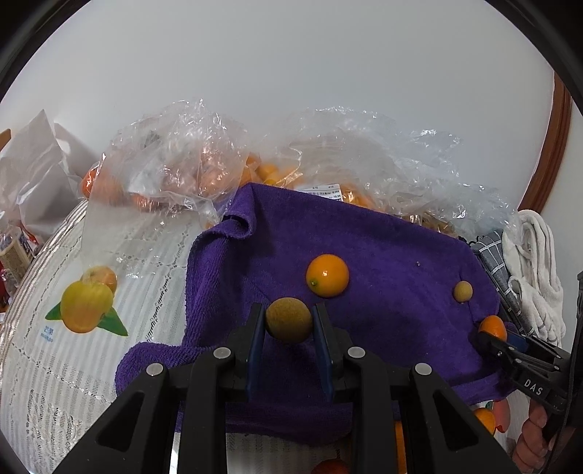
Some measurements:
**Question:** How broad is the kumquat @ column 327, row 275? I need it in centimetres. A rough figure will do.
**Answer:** Approx. 3 centimetres

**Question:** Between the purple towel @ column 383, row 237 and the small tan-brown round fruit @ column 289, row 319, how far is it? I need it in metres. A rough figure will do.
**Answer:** Approx. 0.19 metres

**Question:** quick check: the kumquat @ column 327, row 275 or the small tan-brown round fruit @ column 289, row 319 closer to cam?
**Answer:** The small tan-brown round fruit

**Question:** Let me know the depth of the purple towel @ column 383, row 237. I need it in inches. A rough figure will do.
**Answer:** Approx. 10 inches

